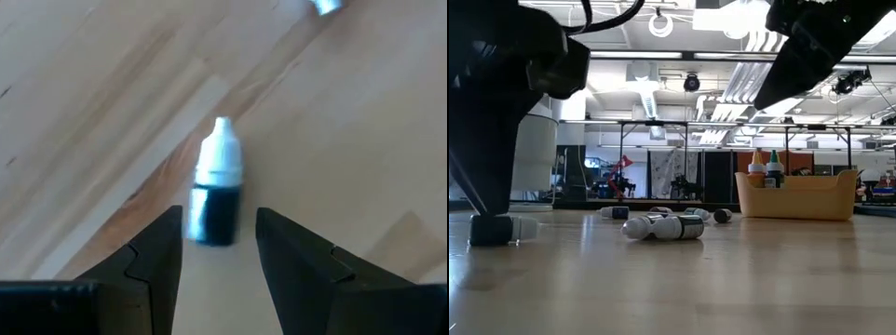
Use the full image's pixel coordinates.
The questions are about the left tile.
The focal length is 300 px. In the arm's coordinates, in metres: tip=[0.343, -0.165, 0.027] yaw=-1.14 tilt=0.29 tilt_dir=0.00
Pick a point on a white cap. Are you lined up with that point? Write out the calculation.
White cap: pixel (220, 156)
Spot straight below the gripper: (222, 219)
Offset right in the image ~ -0.001 m
Offset up in the image ~ 0.024 m
Image right, in the arm's axes = (cos(yaw), sin(yaw)) = (cos(-1.14), sin(-1.14)) = (0.418, -0.909)
Image up, in the arm's axes = (-sin(yaw), cos(yaw)) = (0.909, 0.418)
Move = offset right * image right + offset up * image up = -0.001 * (0.418, -0.909) + 0.024 * (0.909, 0.418) = (0.021, 0.011) m
Goal = tip + move = (0.343, -0.165) + (0.021, 0.011) = (0.364, -0.154) m
Length of the move = sqrt(0.021**2 + 0.011**2) = 0.024 m
Lined up (within 0.02 m)? 0.024 >= 0.02, so no
